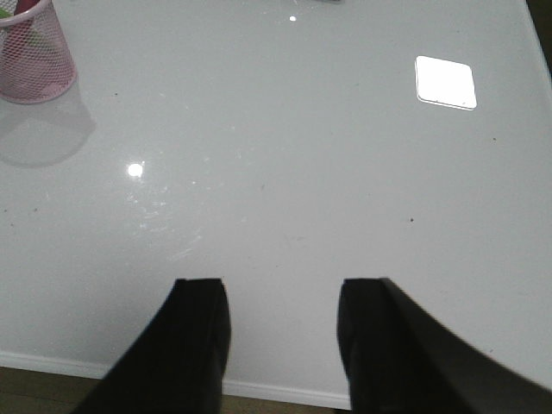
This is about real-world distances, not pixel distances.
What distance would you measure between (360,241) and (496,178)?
181mm

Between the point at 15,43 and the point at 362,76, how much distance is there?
0.358 m

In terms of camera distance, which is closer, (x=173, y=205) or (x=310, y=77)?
(x=173, y=205)

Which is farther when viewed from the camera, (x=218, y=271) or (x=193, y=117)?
(x=193, y=117)

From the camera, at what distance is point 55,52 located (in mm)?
401

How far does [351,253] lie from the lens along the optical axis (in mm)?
394

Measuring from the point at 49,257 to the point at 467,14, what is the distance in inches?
23.69

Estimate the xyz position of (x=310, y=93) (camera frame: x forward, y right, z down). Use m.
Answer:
(0.485, 0.043, -0.118)

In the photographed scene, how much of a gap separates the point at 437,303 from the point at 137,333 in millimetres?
258

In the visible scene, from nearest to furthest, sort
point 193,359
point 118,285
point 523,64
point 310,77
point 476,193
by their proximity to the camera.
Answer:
point 193,359, point 118,285, point 476,193, point 310,77, point 523,64

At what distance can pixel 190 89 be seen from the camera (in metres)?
0.462

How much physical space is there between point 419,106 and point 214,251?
11.73 inches

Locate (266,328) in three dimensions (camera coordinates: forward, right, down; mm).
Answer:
(350, -6, 108)

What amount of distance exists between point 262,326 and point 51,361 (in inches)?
6.28

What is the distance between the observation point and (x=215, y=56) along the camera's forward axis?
0.493 metres

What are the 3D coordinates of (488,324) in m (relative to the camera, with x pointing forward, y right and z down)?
(0.379, 0.190, 0.113)

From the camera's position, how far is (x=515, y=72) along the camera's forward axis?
1.812 feet

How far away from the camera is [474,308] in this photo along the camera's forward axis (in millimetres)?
384

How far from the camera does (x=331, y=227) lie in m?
0.404

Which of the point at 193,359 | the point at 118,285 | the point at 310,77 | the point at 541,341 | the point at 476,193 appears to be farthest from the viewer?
the point at 310,77

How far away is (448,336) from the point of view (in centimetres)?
8.2

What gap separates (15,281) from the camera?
1.117 ft
